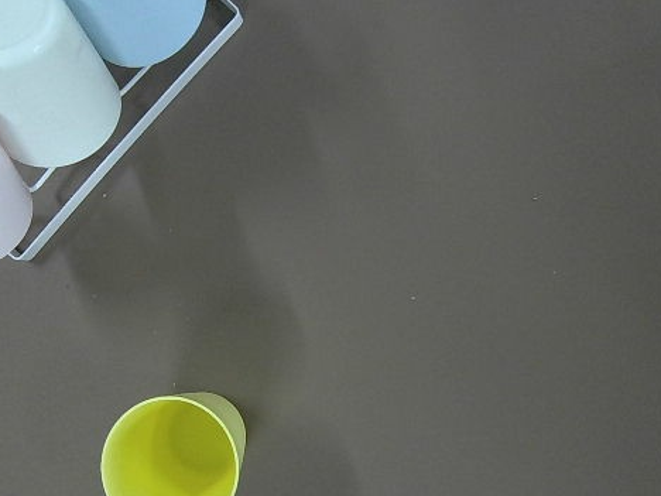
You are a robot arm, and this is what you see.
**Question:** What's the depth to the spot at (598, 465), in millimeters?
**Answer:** Approx. 414 millimeters.

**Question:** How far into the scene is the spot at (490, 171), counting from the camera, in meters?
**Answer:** Approx. 0.431 meters.

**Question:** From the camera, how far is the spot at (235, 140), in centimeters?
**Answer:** Approx. 43.9 centimeters.

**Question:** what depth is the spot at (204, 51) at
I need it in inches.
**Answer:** Approx. 17.2 inches.

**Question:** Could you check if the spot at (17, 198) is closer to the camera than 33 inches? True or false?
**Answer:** True.

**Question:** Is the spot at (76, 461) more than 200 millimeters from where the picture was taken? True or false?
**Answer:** True.

